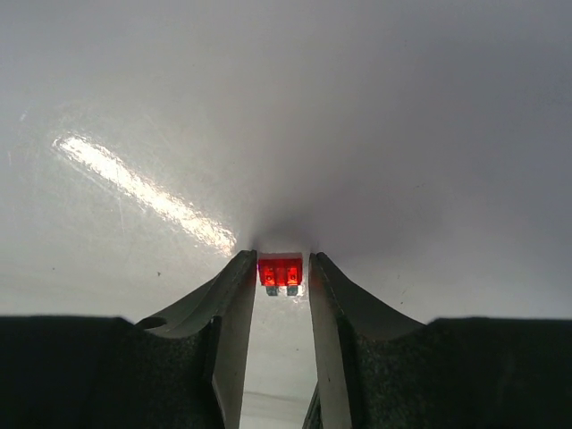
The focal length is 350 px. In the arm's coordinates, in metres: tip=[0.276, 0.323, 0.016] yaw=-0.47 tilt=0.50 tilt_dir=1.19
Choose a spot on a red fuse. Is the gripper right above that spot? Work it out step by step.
Red fuse: pixel (279, 268)
Going straight down, the gripper lands at: (275, 259)
Offset right in the picture ≈ 0.001 m
Offset up in the picture ≈ -0.002 m
Picture right, in the arm's axes = (cos(yaw), sin(yaw)) = (cos(-0.47), sin(-0.47)) = (0.892, -0.453)
Picture up, in the arm's axes = (-sin(yaw), cos(yaw)) = (0.453, 0.892)
Move = offset right × picture right + offset up × picture up = 0.001 × (0.892, -0.453) + (-0.002) × (0.453, 0.892) = (0.000, -0.002) m
New position = tip + move = (0.276, 0.323) + (0.000, -0.002) = (0.276, 0.321) m
Length of the move = √(0.000² + (-0.002)²) = 0.002 m
Lined up (within 0.02 m)? 0.002 < 0.02, so yes
